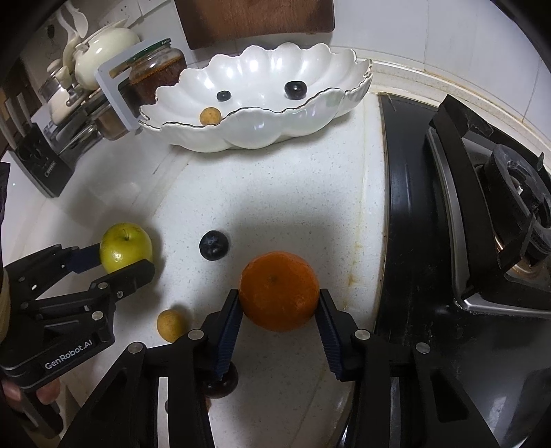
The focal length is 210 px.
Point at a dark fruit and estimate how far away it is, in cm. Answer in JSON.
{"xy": [213, 244], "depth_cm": 14.4}
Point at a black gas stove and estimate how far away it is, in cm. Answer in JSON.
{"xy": [439, 207], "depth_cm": 13.8}
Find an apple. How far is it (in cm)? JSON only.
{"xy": [125, 244], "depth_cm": 12.5}
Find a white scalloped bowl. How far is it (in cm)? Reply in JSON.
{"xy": [259, 115], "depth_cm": 12.5}
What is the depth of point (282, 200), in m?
0.168
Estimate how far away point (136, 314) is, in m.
0.139
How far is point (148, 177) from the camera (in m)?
0.220
